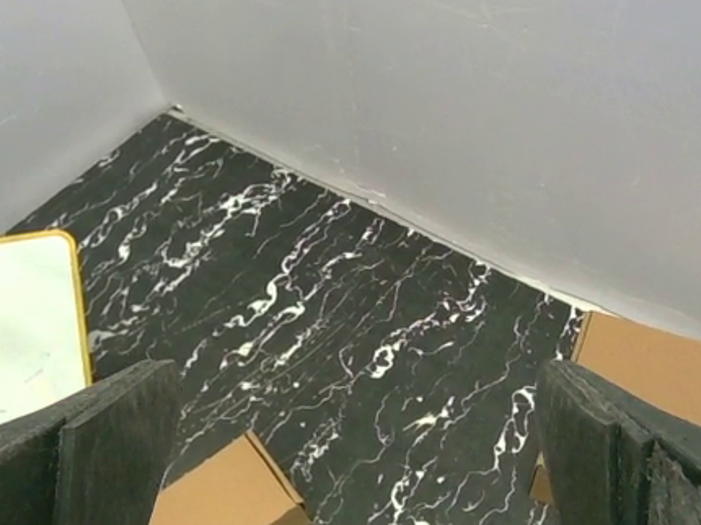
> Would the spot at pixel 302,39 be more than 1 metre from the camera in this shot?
No
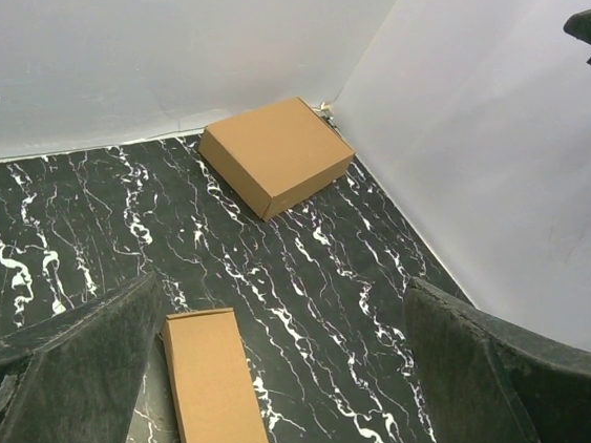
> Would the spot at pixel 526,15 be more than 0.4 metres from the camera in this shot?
Yes
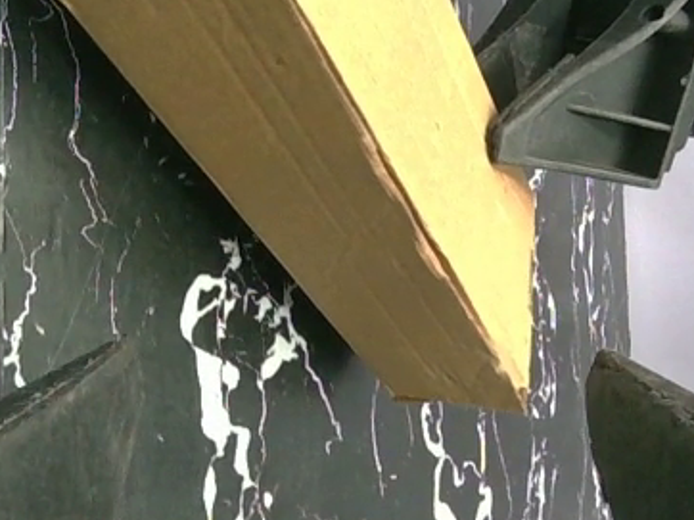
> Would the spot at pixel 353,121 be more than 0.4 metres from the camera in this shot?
No
